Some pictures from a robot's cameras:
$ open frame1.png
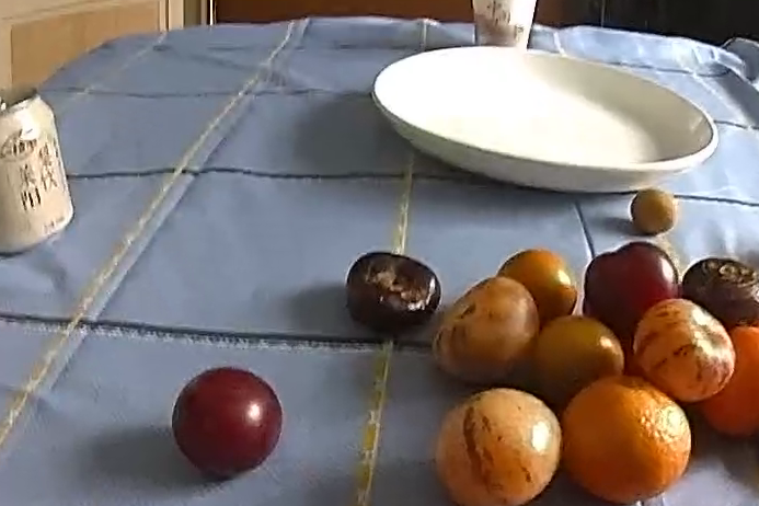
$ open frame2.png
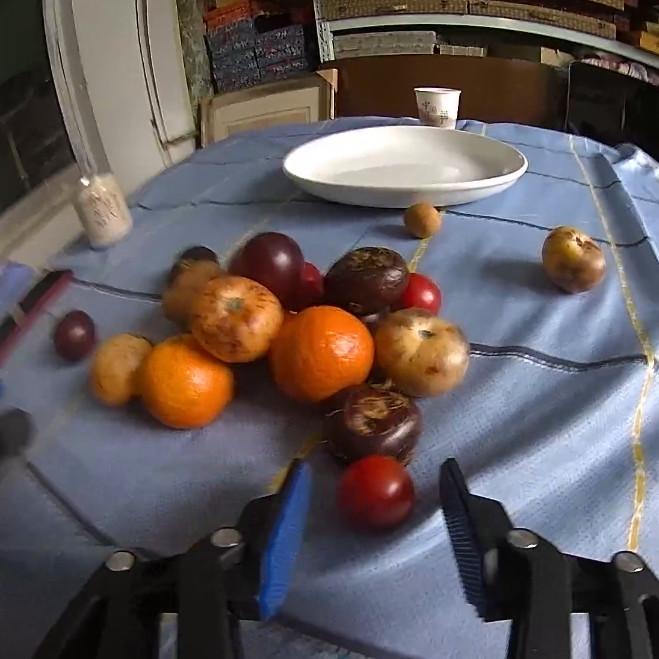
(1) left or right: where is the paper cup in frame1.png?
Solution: right
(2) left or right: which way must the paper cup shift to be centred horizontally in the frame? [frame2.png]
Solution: left
